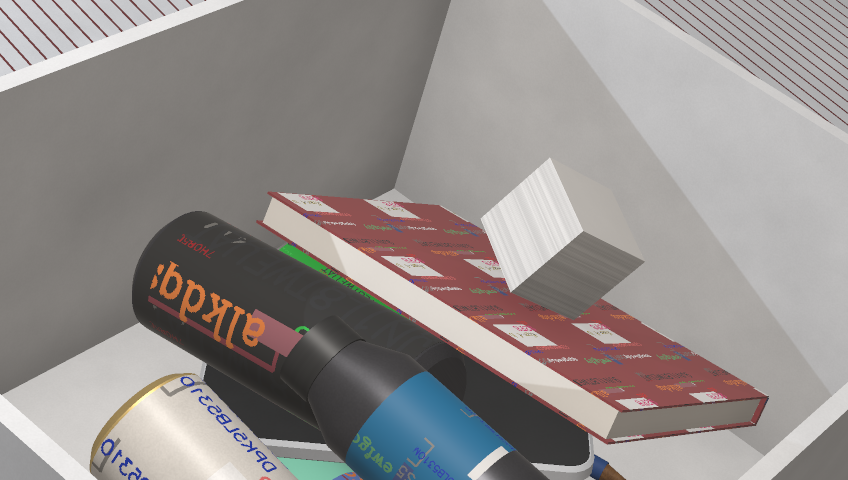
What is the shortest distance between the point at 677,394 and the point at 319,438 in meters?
0.137

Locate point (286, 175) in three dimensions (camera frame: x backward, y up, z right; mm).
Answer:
(-859, 30, -65)

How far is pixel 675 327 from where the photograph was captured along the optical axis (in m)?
0.873

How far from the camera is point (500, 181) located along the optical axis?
91.0 centimetres

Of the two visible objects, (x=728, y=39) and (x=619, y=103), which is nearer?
(x=619, y=103)

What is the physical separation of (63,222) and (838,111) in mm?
579

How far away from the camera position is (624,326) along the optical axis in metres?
0.748

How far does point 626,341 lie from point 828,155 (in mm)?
135

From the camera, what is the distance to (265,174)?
843mm

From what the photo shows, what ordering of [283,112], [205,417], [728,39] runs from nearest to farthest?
[205,417], [283,112], [728,39]

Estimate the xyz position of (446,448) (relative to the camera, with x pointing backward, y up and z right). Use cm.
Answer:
(-60.9, -6.9, 0.7)

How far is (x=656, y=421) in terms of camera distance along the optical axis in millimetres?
665

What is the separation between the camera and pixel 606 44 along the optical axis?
33.02 inches

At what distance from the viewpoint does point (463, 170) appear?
0.923m

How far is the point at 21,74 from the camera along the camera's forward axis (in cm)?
66.9

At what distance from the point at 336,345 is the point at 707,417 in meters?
0.158

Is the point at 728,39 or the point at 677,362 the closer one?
the point at 677,362
